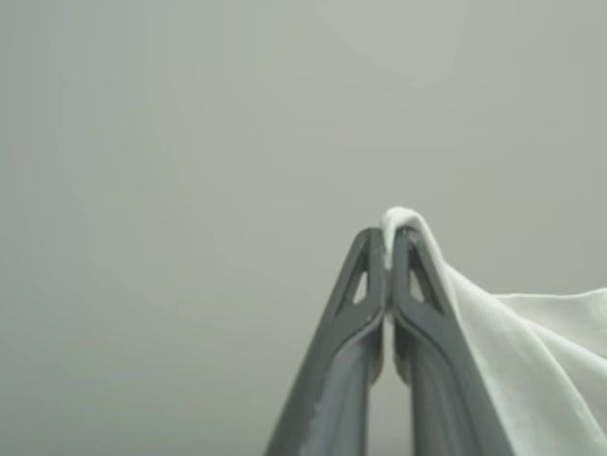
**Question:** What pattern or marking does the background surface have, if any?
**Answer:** None, it's plain

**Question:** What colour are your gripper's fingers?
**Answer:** Your gripper's fingers are dark grey.

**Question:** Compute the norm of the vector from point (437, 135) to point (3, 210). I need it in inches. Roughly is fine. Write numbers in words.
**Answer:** Twenty-one inches

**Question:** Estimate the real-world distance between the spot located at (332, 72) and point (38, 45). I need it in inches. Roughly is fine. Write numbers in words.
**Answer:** Thirteen inches

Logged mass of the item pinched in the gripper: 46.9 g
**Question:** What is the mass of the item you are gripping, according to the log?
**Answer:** The item's logged mass is 46.9 g.

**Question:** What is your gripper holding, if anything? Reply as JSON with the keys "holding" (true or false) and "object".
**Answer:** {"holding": true, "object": "white cloth"}

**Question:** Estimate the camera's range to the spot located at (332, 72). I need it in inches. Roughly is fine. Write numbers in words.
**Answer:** Twenty-three inches

